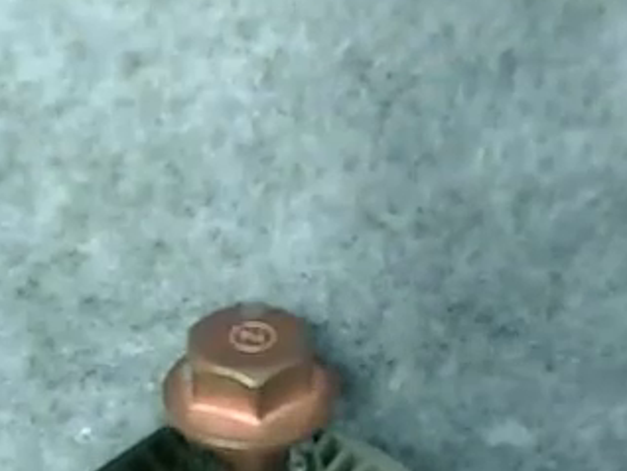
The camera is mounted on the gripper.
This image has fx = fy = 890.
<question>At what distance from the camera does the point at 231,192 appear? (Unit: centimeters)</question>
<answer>The depth is 10.1 cm.</answer>
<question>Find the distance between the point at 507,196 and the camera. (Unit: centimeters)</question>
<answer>Around 10.1 cm.</answer>
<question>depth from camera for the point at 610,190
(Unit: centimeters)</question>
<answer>10.1 cm from the camera.</answer>
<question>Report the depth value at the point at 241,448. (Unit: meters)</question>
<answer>Approximately 0.101 m.</answer>
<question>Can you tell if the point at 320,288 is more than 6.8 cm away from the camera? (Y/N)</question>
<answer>Y</answer>
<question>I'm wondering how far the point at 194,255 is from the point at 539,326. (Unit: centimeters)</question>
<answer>approx 4.3 cm</answer>
